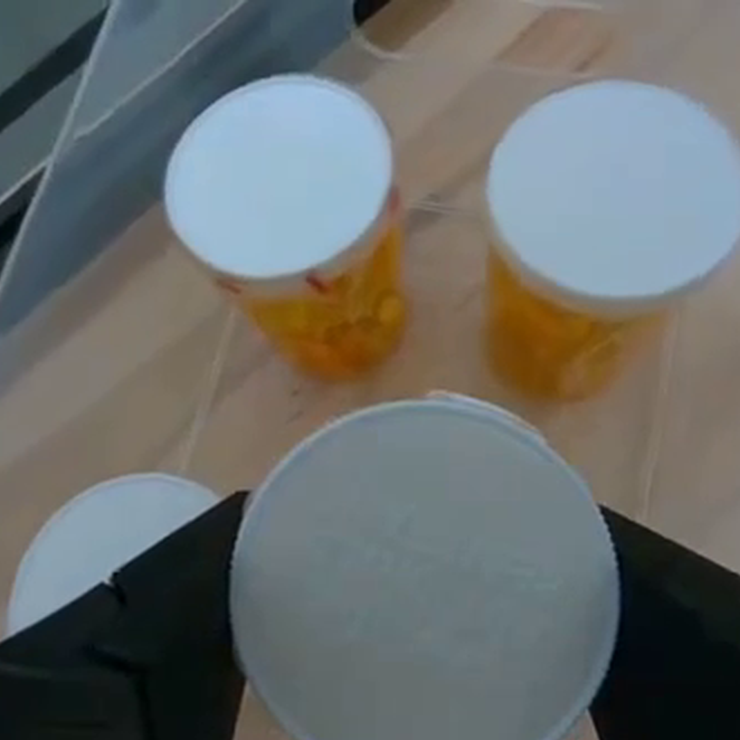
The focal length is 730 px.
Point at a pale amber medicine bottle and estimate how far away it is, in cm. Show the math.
Location: (280, 193)
Opposite edges: (226, 293), (391, 152)
Size in the image = sqrt((391 - 226)**2 + (293 - 152)**2) = 217 px
Real size ~ 4.1 cm
Depth = focal length * real size / size in the image = 730 * 4.1 / 217 = 13.8 cm
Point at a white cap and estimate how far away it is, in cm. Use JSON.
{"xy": [618, 179], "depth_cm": 12.8}
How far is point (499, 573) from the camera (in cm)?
7.9
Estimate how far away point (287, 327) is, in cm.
16.3
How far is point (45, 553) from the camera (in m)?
0.122
